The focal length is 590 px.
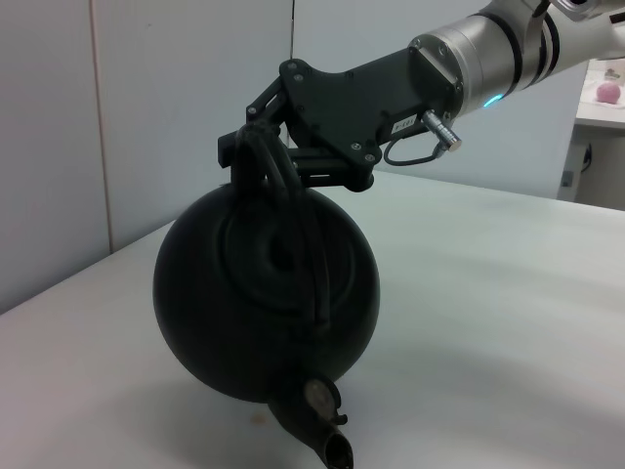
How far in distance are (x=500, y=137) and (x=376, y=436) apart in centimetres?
55.1

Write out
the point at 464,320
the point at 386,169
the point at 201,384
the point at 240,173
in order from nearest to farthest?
1. the point at 240,173
2. the point at 201,384
3. the point at 464,320
4. the point at 386,169

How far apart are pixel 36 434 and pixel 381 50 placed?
651 mm

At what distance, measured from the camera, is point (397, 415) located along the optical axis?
1.281 ft

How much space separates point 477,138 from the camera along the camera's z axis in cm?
81.9

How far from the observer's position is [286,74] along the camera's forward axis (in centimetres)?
32.9

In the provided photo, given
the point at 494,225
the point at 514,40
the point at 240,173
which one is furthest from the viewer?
the point at 494,225

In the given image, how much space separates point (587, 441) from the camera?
0.377 m

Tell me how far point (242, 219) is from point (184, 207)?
15.94 inches

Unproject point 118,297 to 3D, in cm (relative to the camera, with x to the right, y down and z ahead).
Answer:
(-16.1, 5.2, 51.4)

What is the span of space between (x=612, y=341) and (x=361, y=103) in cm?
31.0

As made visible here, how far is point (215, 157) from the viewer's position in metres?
0.737

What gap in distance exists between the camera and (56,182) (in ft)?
1.677

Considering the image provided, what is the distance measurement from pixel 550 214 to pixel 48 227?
573 mm

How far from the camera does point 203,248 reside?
0.985ft

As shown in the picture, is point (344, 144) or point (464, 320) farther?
point (464, 320)

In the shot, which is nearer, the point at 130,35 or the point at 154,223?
the point at 130,35

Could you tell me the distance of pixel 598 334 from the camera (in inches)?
19.39

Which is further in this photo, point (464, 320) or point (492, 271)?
point (492, 271)

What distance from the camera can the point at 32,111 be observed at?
47.4 cm

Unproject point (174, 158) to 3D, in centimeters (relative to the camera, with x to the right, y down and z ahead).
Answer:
(-14.6, -8.6, 65.9)

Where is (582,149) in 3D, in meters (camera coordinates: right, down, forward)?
(0.772, -0.243, 1.677)

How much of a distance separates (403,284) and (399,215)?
0.182m
